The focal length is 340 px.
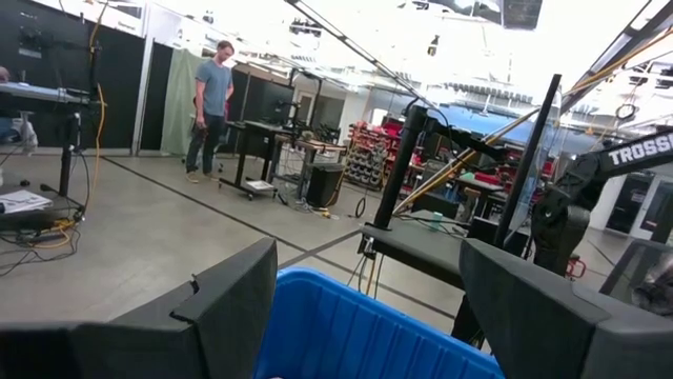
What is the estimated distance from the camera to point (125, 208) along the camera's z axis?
3.193 meters

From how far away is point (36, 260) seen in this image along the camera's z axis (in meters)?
2.112

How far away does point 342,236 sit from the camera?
12.745 feet

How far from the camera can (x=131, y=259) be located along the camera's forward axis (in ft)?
7.858

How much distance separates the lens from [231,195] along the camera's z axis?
14.304 feet

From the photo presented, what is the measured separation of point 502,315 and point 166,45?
5901mm

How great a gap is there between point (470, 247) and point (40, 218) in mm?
3217

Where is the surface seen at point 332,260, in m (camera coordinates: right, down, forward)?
(-0.063, 0.633, 3.180)

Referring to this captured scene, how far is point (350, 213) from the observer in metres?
4.816

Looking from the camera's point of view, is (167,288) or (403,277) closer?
(167,288)

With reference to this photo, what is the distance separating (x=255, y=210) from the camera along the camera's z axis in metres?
4.031

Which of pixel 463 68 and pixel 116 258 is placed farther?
pixel 463 68

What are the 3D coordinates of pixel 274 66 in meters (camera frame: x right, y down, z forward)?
(-1.058, -2.059, 5.568)

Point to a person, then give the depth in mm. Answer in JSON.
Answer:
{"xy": [210, 100], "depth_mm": 4357}

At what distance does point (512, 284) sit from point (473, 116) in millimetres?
5549

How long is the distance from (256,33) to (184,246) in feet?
13.103

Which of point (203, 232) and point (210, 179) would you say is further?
point (210, 179)

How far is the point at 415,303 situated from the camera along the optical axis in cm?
269.8
